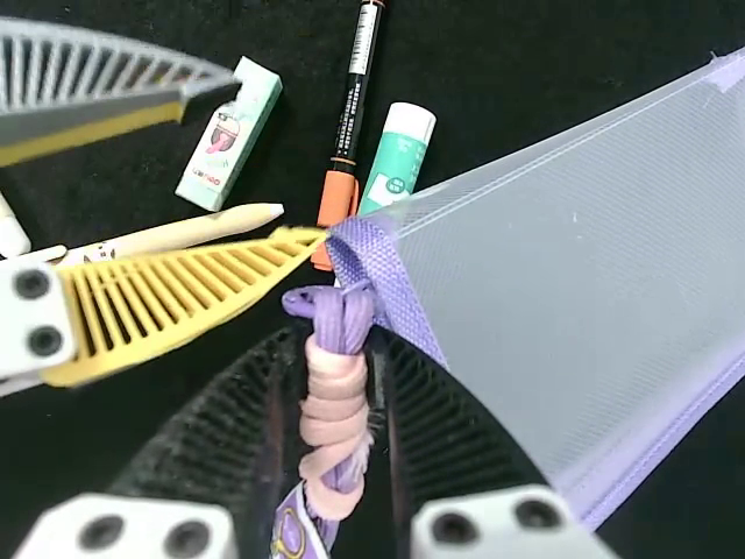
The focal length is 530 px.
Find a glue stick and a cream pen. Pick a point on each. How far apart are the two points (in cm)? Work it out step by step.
Glue stick: pixel (396, 157), depth ≈ 21.3 cm
Cream pen: pixel (176, 239), depth ≈ 21.5 cm
Offset in the image plane ≈ 9.5 cm
Depth offset = 21.5 − 21.3 = 0.2 cm
Straight-line distance = √(offset in the image plane² + depth offset²) = √(9.5² + 0.2²) = 9.5 cm
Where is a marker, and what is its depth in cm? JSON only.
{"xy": [350, 105], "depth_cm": 22.0}
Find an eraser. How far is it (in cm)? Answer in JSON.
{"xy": [229, 133], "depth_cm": 21.1}
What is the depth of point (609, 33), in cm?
23.0
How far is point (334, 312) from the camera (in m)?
0.089
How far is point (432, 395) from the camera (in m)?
0.085
